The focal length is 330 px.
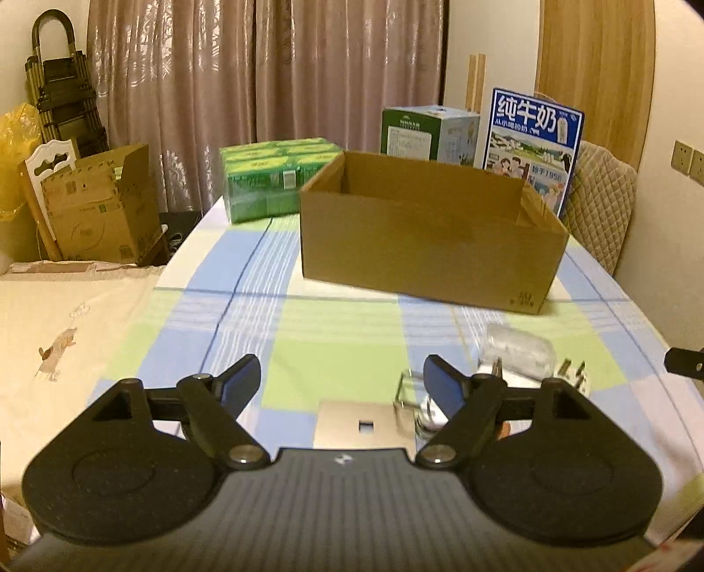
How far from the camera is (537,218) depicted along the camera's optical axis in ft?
1.403

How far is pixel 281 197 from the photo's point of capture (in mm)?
584

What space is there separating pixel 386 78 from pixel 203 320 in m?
1.377

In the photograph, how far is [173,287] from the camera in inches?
16.76

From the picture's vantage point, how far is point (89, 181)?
2.759 ft

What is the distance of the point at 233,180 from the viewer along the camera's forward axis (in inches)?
20.91

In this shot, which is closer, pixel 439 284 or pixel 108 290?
pixel 439 284

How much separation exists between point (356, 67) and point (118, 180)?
111.7cm

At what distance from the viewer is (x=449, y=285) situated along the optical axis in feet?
1.322

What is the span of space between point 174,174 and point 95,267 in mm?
827

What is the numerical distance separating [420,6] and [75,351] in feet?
6.162

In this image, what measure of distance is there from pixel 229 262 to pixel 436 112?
19.24 inches

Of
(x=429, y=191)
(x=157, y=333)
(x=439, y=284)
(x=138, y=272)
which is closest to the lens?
(x=157, y=333)

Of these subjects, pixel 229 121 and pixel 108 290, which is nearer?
pixel 108 290

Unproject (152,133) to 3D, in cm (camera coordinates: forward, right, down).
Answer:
(139.8, -100.8, -77.8)

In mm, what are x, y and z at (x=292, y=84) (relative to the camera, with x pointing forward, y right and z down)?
(1307, -231, -901)

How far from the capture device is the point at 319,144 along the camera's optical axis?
0.717 metres

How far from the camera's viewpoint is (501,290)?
1.272ft

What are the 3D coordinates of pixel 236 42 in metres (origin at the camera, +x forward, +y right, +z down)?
(1.193, -0.501, -1.120)

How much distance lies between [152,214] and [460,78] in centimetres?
137.2

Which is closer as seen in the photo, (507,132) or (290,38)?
(507,132)

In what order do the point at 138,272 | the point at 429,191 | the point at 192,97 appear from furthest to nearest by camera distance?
the point at 192,97 → the point at 138,272 → the point at 429,191

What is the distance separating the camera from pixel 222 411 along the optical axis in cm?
7.6
